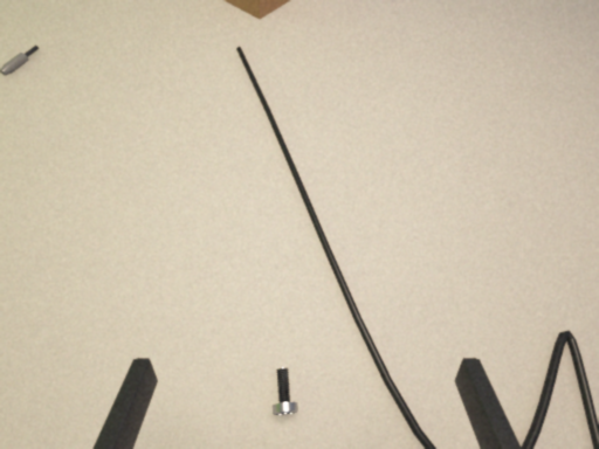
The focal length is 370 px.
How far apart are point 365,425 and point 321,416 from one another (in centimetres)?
2.7

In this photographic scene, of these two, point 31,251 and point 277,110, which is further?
point 277,110

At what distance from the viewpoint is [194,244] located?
27.3cm

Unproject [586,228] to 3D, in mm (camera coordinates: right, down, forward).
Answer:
(248, 4, 316)

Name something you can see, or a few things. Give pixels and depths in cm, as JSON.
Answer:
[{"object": "bolt", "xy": [283, 394], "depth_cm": 21.7}, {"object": "plug", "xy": [18, 61], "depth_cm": 34.7}]

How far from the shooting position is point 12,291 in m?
0.243

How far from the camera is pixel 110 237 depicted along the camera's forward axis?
269 millimetres

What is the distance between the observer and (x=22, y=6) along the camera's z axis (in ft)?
1.324

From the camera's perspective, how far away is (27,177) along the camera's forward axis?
29.0 centimetres

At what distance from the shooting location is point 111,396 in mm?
216

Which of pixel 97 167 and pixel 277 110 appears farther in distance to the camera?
pixel 277 110

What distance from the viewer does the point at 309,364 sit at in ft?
0.776

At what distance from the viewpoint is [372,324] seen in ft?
0.834

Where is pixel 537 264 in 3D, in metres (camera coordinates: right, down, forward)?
(0.190, 0.032, 0.292)

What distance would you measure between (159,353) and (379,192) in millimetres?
210

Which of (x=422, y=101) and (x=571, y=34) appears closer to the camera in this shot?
(x=422, y=101)

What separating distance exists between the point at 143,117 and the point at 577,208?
0.400m
